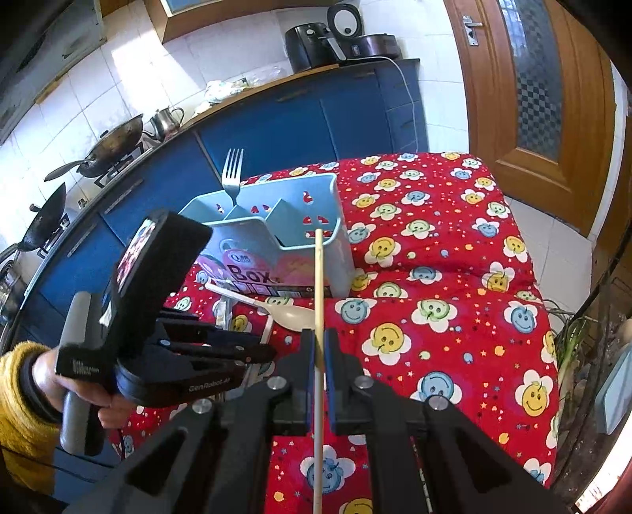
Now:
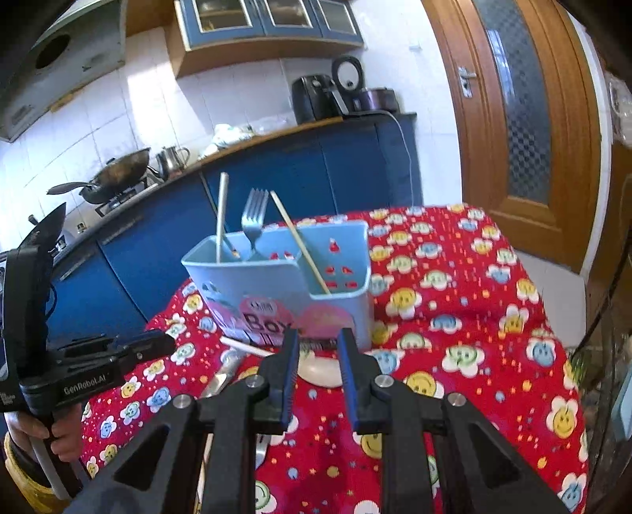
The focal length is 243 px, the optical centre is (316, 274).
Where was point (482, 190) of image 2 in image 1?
[489, 139]
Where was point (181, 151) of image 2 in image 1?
[175, 111]
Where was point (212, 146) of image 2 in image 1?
[204, 103]
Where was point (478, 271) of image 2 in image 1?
[464, 223]
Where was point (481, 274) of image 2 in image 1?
[467, 226]
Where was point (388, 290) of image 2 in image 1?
[369, 238]
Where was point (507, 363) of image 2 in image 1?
[481, 324]
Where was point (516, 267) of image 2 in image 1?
[507, 222]
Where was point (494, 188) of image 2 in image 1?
[502, 138]
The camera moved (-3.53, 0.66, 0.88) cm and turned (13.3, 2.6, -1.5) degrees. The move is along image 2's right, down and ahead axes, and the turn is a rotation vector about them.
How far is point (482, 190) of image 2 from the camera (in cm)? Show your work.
Same point in image 1: (489, 139)
Lens distortion: too large to triangulate
Depth ≈ 107.1 cm
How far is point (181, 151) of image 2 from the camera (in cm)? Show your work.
Same point in image 1: (175, 111)
Lens distortion: too large to triangulate
Depth ≈ 87.8 cm
